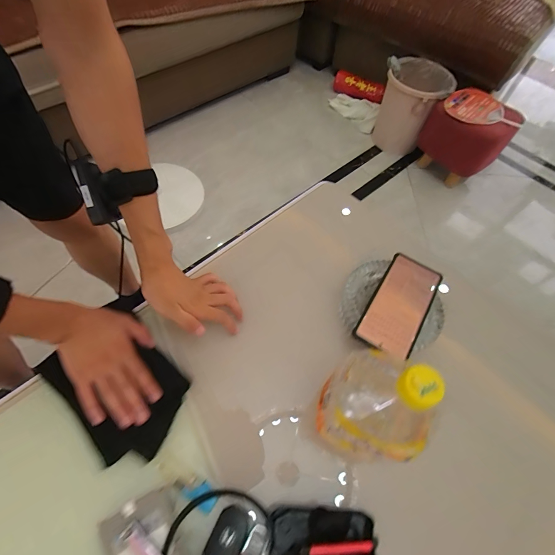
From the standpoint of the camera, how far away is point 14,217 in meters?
0.990

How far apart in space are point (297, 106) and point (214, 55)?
1.512ft

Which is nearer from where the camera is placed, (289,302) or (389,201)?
(389,201)

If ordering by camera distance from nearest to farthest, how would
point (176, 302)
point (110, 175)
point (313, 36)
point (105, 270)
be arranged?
point (110, 175), point (176, 302), point (105, 270), point (313, 36)

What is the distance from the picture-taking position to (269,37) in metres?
1.497

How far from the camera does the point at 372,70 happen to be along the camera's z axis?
61.87 inches

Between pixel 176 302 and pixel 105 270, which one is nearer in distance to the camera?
pixel 176 302

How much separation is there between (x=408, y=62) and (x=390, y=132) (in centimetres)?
31.4

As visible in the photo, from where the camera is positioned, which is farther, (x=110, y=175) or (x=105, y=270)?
(x=105, y=270)

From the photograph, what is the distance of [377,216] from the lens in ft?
4.813

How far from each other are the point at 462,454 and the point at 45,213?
6.380ft

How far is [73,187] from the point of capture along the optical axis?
54.0 centimetres

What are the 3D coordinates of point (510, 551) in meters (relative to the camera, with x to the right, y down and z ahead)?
(0.893, 1.049, 1.221)

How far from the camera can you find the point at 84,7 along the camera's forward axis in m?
0.268

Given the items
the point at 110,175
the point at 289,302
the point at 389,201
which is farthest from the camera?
the point at 289,302

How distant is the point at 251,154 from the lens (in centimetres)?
150.2

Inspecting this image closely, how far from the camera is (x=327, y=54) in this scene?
1.720m

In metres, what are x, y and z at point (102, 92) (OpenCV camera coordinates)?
(-0.166, -0.176, 0.304)

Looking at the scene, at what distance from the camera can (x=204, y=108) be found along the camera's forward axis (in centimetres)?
164.6

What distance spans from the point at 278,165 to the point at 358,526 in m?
1.344

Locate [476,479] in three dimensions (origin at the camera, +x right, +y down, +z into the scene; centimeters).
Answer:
(92.1, 93.6, 147.8)

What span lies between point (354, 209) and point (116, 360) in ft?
4.475

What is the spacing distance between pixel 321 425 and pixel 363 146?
4.631ft
